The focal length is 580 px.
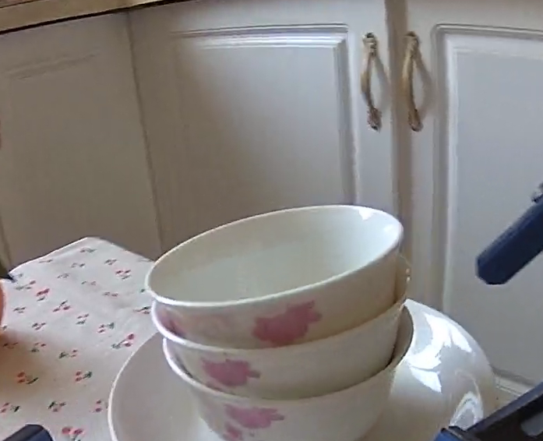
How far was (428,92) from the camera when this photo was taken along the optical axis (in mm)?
803

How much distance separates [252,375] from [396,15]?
2.313ft

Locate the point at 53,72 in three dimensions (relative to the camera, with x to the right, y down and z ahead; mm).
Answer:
(-435, -311, 1097)

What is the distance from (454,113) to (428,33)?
4.64 inches

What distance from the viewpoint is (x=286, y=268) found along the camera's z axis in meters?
0.282

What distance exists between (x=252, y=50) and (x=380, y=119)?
27.6 cm

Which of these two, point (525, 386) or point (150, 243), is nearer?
point (525, 386)

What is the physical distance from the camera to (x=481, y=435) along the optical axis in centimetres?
17.0

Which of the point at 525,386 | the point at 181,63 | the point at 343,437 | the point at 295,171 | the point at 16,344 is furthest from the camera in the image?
the point at 181,63

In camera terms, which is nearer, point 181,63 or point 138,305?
point 138,305

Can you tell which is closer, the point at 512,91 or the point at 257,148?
the point at 512,91

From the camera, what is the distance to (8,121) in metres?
1.047

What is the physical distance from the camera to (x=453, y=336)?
0.289 m

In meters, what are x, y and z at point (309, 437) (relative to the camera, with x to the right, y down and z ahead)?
(0.016, 0.087, 0.222)

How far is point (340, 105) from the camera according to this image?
35.56 inches

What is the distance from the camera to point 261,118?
103.7 centimetres

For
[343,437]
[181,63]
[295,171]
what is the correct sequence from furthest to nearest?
[181,63], [295,171], [343,437]

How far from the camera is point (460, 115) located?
0.782 meters

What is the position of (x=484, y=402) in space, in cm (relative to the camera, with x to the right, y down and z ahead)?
(10.0, 8.2, 24.7)

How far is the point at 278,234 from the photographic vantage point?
0.289 meters

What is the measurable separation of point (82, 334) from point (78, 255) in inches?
6.02

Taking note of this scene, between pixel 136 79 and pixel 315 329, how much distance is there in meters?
1.149

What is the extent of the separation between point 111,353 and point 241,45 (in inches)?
29.18
